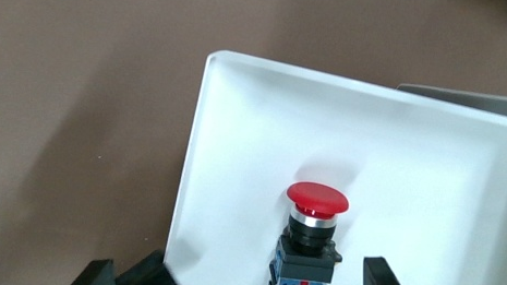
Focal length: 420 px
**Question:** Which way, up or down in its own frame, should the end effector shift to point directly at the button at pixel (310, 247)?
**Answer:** down

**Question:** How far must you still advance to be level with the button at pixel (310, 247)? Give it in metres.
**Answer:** 0.092 metres

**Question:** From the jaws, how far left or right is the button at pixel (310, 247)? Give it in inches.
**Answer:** 1.5 inches to the right

